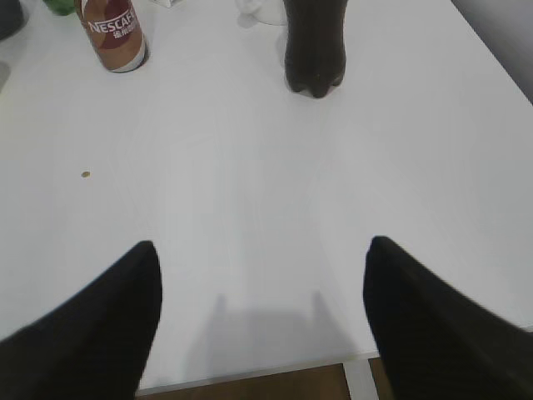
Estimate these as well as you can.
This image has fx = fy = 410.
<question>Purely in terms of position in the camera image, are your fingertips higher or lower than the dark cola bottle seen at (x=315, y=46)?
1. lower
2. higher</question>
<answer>1</answer>
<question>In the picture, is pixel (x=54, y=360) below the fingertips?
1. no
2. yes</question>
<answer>2</answer>
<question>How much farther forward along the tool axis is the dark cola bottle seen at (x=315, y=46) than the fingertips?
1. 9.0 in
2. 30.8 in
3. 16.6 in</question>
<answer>1</answer>
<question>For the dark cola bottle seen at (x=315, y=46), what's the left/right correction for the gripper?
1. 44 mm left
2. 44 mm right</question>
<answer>2</answer>
